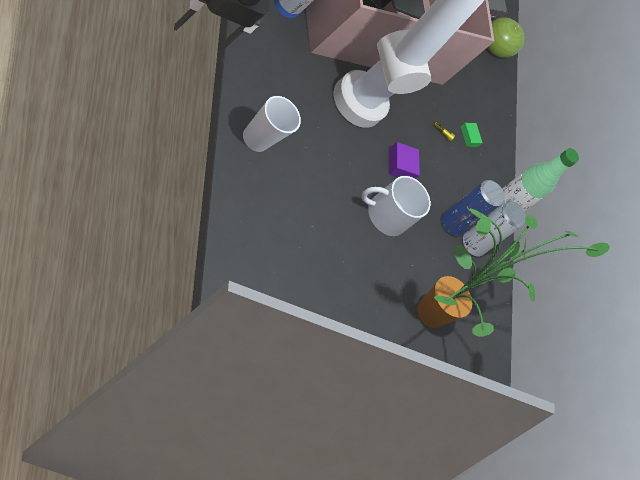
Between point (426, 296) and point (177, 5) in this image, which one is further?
point (177, 5)

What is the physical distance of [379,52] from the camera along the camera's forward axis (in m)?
4.645

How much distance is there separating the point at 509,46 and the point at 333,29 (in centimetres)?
44.2

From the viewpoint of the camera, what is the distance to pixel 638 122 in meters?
5.151

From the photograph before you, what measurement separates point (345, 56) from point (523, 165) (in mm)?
839

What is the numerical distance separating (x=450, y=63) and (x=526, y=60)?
2.743 feet

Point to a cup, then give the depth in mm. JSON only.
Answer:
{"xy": [272, 124], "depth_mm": 4489}

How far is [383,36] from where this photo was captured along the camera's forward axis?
472.8 cm

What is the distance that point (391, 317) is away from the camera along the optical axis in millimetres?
4570

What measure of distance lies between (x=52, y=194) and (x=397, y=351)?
1.023m

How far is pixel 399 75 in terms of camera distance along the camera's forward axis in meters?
4.595

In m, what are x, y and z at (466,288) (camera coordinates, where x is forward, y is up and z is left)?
(4.542, -0.086, -0.259)

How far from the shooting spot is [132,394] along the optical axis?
454.8 centimetres

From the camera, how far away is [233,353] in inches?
173.45

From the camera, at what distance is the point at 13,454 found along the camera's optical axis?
4783 mm

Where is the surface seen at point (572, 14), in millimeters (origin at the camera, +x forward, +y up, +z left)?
(5538, 487, -545)

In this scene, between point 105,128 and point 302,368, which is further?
point 105,128

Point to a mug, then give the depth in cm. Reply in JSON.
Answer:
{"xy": [397, 205], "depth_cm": 459.1}

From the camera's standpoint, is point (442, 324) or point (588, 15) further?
point (588, 15)
